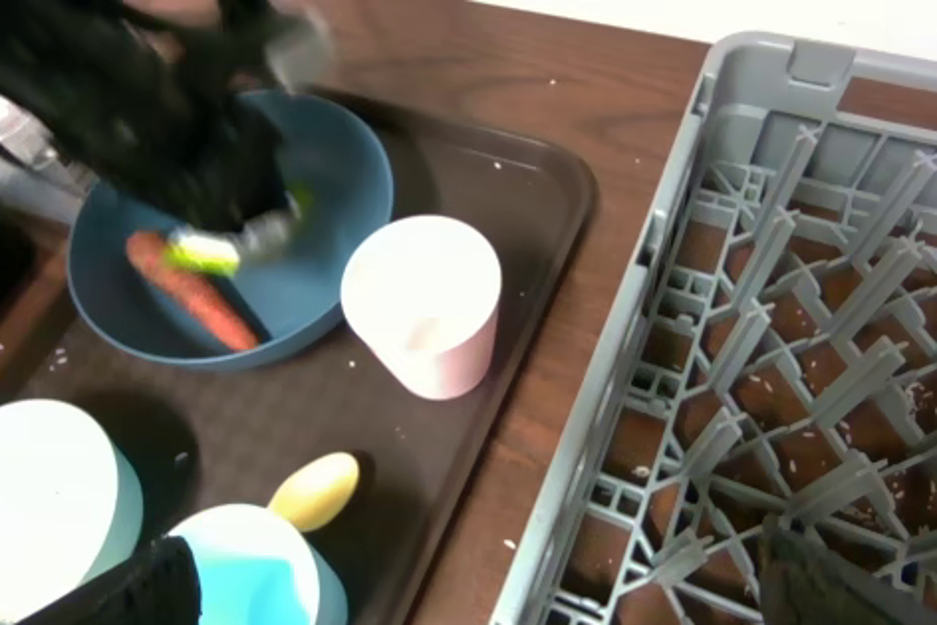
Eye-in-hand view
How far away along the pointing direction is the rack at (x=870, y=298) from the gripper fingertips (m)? 0.232 m
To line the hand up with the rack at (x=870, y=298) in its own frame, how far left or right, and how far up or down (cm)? right 20.0 cm; down 3.6 cm
